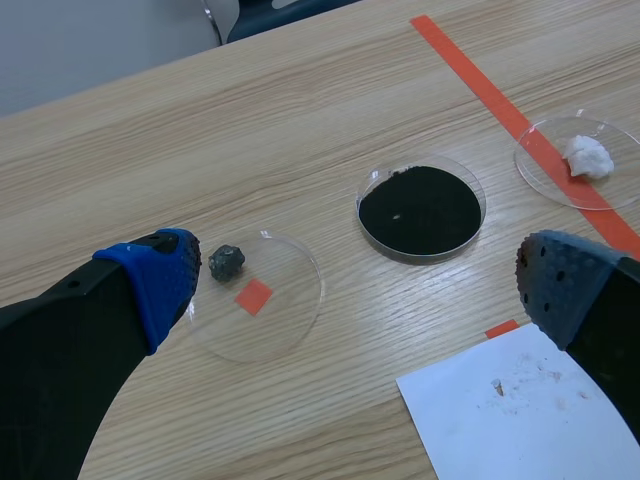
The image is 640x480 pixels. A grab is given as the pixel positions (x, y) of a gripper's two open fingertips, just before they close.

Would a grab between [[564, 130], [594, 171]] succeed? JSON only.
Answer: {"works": false, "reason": "finger_hits_object"}

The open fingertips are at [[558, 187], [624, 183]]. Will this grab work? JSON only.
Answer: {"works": false, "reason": "slips"}

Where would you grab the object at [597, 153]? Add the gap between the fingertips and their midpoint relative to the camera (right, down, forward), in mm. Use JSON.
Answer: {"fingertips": [[585, 195], [591, 134]], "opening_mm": 60, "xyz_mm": [190, -60, 278]}

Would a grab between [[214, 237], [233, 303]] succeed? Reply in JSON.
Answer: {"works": true}

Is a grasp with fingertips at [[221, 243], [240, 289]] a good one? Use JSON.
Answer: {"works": true}

